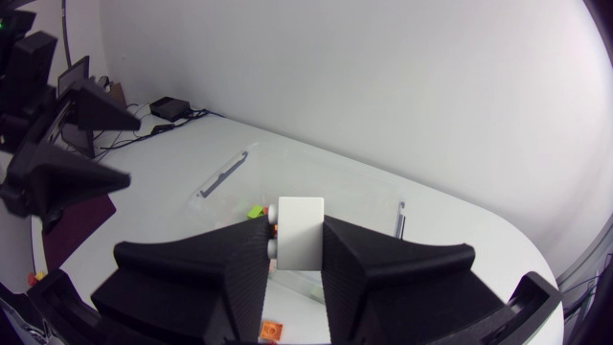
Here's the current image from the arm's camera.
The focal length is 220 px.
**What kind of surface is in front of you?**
A white tabletop

**Camera distance of the white brick at 299,220? Roughly is fine.**
around 87 millimetres

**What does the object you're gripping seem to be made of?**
Plastic, by the look of it

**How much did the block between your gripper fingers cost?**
Can't tell from the photo

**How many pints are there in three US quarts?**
There are six pints in three US quarts.

